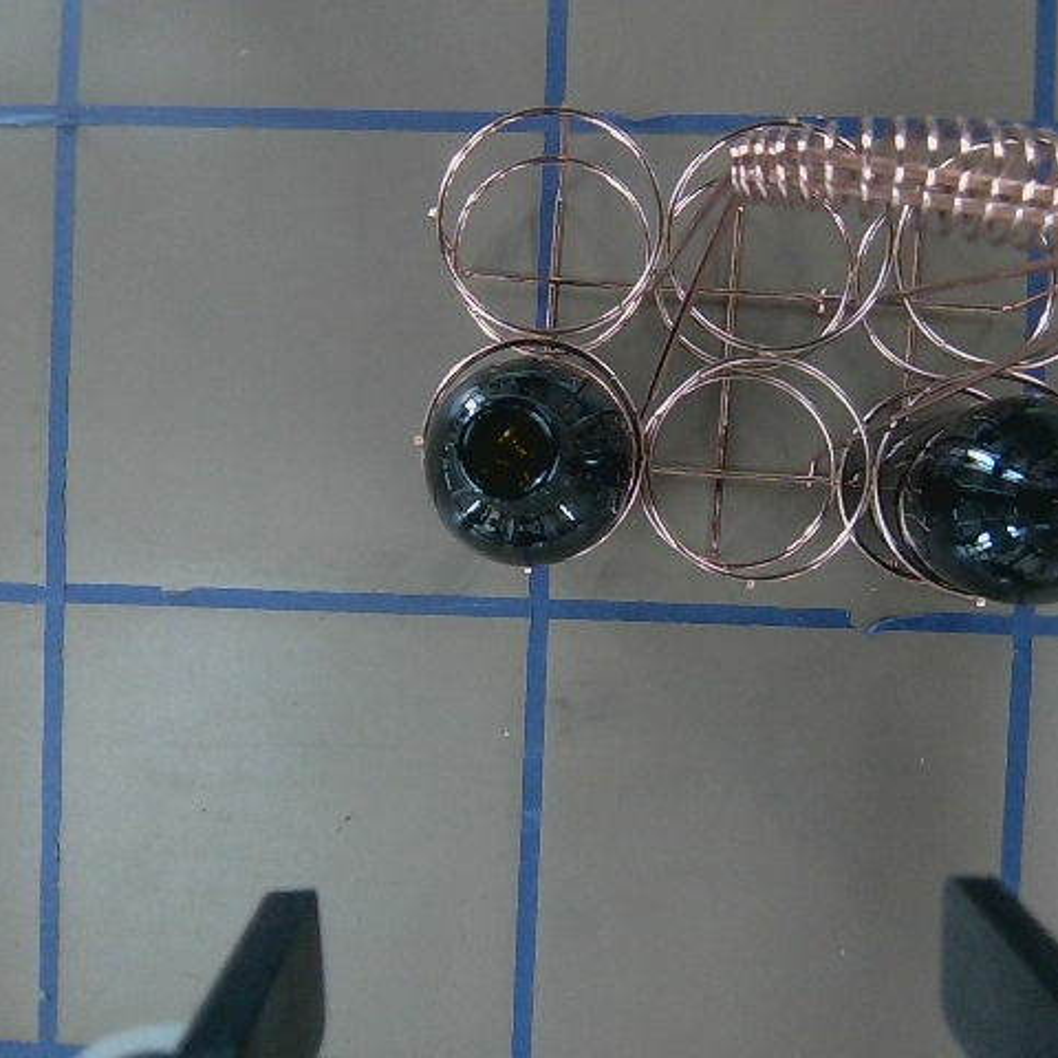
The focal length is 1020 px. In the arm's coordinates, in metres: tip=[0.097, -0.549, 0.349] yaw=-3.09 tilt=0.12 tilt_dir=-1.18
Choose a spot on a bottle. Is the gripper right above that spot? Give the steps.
Bottle: pixel (1012, 497)
Spot straight below the gripper: (605, 660)
Error right in the image ≈ 0.128 m
Error up in the image ≈ 0.071 m
Image right, in the arm's axes = (cos(yaw), sin(yaw)) = (cos(-3.09), sin(-3.09)) = (-0.999, -0.052)
Image up, in the arm's axes = (-sin(yaw), cos(yaw)) = (0.052, -0.999)
Move = error right × image right + error up × image up = 0.128 × (-0.999, -0.052) + 0.071 × (0.052, -0.999) = (-0.124, -0.078) m
Goal = tip + move = (0.097, -0.549) + (-0.124, -0.078) = (-0.027, -0.627) m
Length of the move = √((-0.124)² + (-0.078)²) = 0.146 m
Lined up (within 0.02 m)? 0.146 ≥ 0.02, so no
